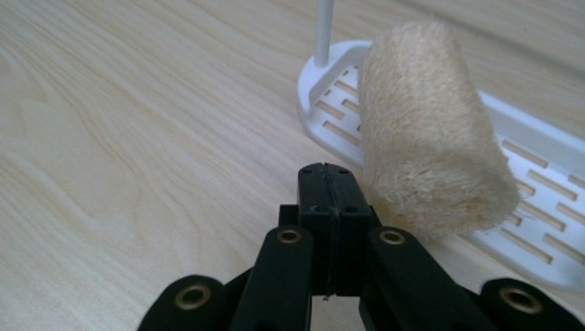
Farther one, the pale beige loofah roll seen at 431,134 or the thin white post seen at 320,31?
thin white post
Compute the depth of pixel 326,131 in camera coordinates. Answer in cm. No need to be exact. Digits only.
15
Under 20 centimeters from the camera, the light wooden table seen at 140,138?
yes
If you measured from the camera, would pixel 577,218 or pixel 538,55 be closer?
pixel 577,218
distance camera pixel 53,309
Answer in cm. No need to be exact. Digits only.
13
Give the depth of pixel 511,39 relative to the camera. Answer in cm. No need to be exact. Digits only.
19
